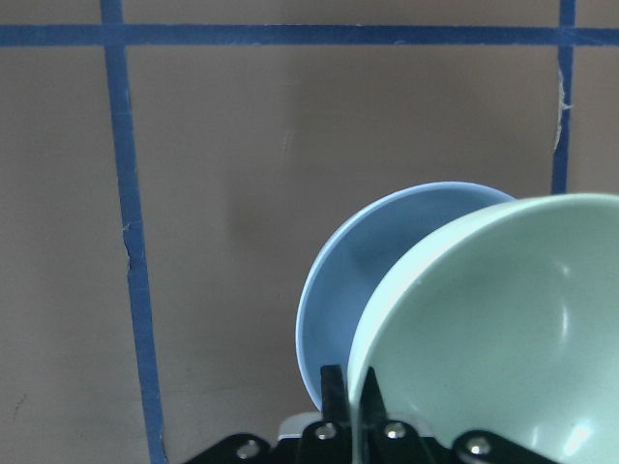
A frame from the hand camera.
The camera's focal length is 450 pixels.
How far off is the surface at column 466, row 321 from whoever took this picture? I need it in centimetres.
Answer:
18.3 cm
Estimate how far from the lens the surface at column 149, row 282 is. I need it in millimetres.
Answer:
240 mm
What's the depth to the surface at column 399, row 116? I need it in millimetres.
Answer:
244 mm
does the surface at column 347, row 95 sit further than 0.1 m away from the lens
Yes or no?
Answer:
yes
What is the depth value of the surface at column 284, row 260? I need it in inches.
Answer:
9.8 in
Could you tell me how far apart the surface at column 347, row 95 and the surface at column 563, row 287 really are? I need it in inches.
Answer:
5.4 in
